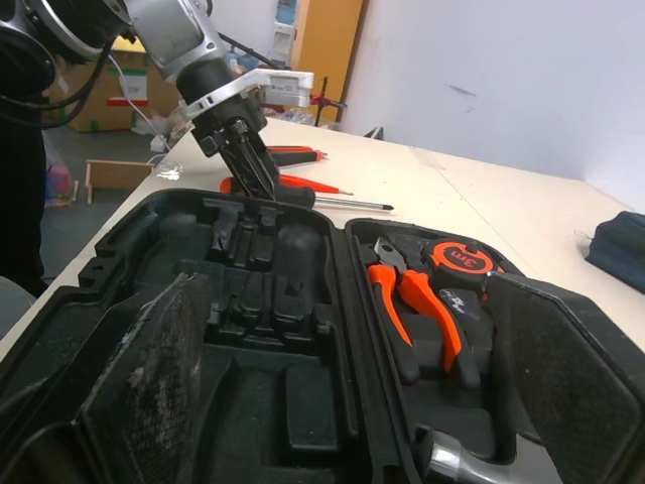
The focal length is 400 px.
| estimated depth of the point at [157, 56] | 0.319 meters |
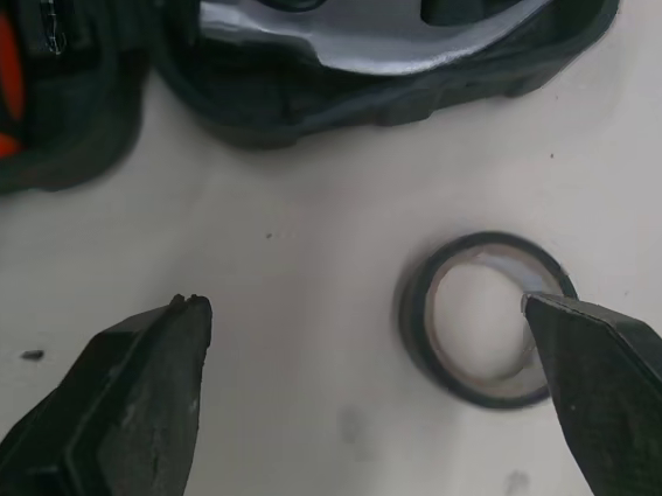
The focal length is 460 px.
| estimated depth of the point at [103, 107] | 0.122 meters |
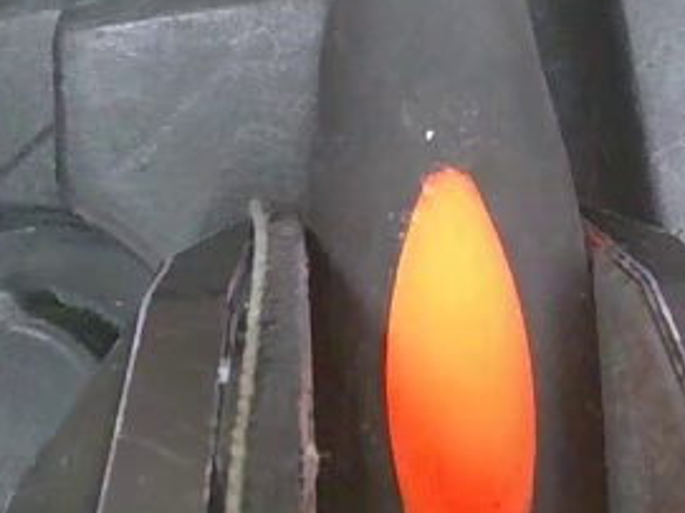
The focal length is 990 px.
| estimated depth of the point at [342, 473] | 0.081 meters |
